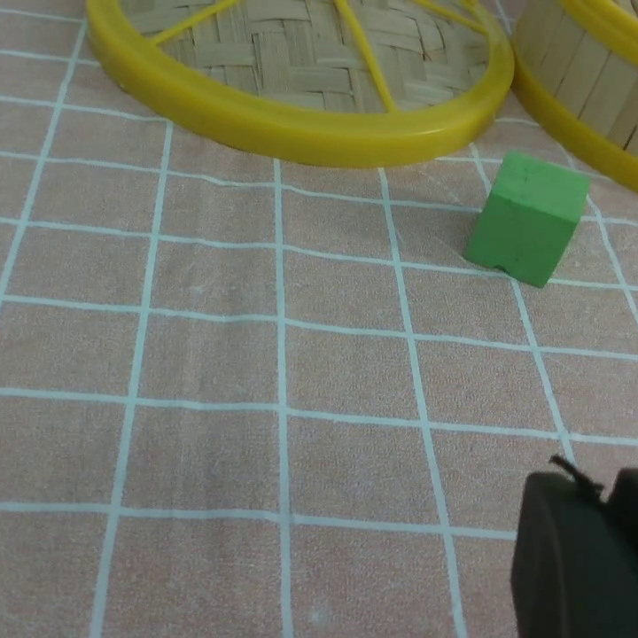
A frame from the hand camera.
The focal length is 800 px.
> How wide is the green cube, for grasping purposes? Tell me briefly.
A gripper closing on the green cube needs an opening of about 38 millimetres.
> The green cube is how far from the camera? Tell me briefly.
Looking through the camera, the green cube is about 326 millimetres away.
